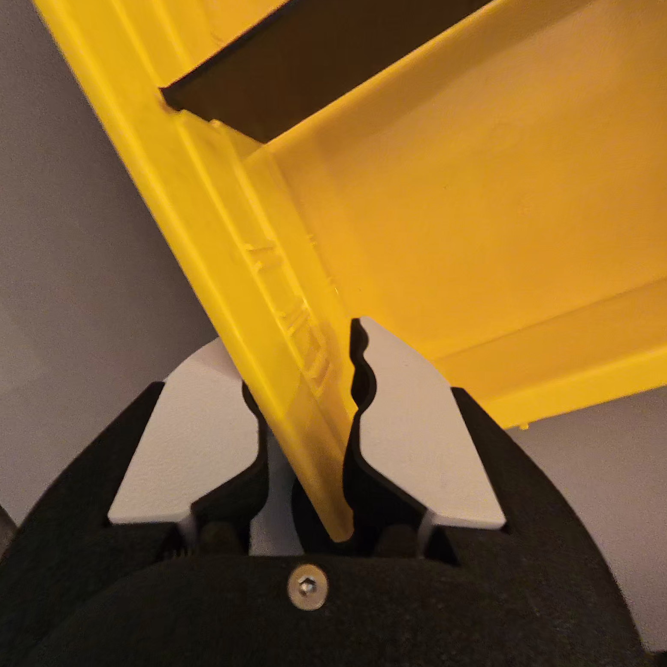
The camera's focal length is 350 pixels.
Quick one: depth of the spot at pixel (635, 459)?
191 mm.
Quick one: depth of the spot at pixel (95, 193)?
185 mm.
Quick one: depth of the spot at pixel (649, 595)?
214 mm.
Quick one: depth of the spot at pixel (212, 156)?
111 mm.
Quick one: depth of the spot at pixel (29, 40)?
167 mm.
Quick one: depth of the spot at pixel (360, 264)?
179 mm.
